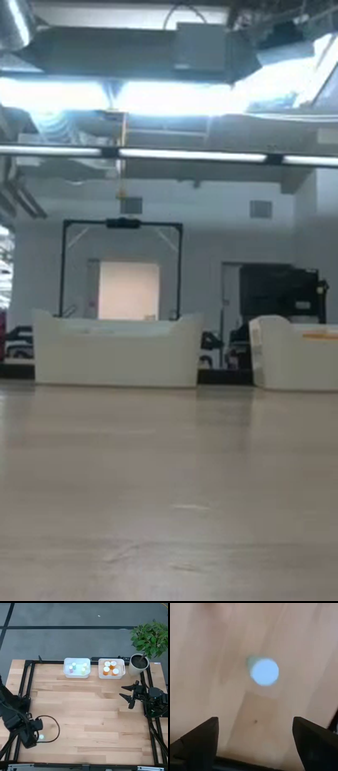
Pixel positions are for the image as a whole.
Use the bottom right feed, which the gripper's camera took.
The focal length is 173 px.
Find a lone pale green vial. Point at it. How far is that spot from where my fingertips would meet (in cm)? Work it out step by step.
Where the fingertips would meet: at (254, 726), depth ≈ 11.0 cm
Lone pale green vial: at (265, 671), depth ≈ 16.9 cm
Forward = object depth - fingertip depth = 16.9 - 11.0 = 5.9 cm
Right of the fingertips ≈ 1.6 cm
Down from the fingertips ≈ -4.3 cm
Straight-line distance = √(forward² + right² + down²) = √(5.9² + 1.6² + (-4.3)²) = 7.5 cm
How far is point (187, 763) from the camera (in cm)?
6.0
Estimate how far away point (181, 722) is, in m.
0.240
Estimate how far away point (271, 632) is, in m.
0.216
